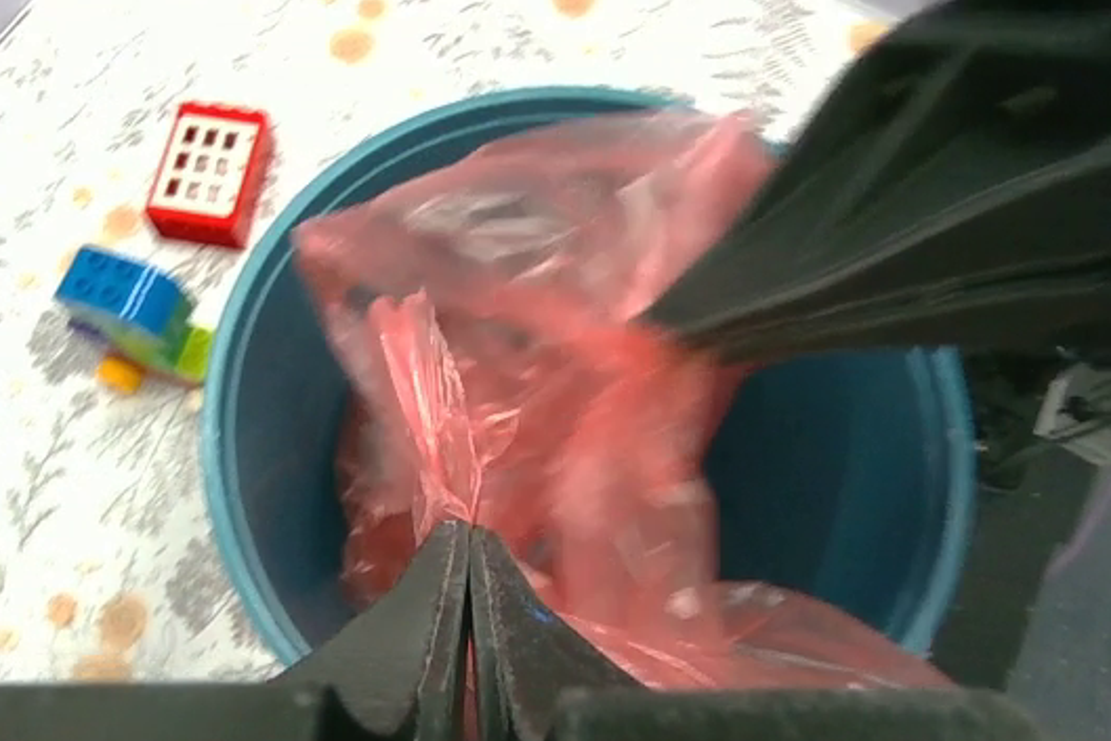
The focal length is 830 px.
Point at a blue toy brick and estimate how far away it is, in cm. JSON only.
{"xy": [108, 290], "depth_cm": 43.1}
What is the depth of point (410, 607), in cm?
10.1
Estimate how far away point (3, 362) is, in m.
0.553
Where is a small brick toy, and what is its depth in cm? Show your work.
Position in the image: (221, 147)
Endpoints: (191, 240), (231, 107)
Apparent span = √((231 - 191)² + (240 - 107)²) = 139 px
Real span ≈ 10.0 cm
Depth = focal length × real span / apparent span = 830 × 10.0 / 139 = 59.7 cm
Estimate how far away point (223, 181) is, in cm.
56.1
